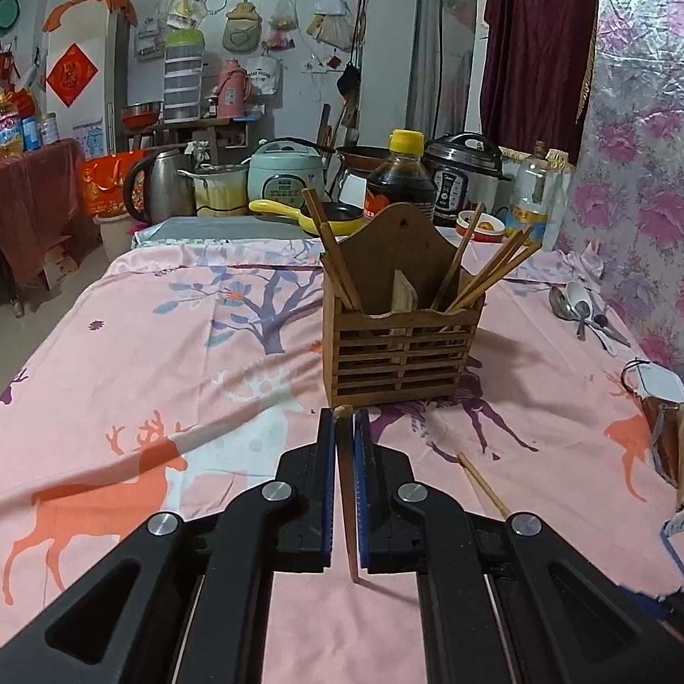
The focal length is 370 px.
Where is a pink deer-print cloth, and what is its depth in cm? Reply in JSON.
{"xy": [133, 387], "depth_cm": 36.8}
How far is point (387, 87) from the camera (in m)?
1.961
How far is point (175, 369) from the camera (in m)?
0.401
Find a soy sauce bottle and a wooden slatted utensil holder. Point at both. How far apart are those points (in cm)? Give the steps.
Soy sauce bottle: pixel (400, 175), depth ≈ 34.4 cm
Wooden slatted utensil holder: pixel (400, 333), depth ≈ 33.9 cm
Offset in the image plane ≈ 15.8 cm
Depth offset = 34.4 − 33.9 = 0.5 cm
Straight-line distance = √(offset in the image plane² + depth offset²) = √(15.8² + 0.5²) = 15.8 cm
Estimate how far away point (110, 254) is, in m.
1.772
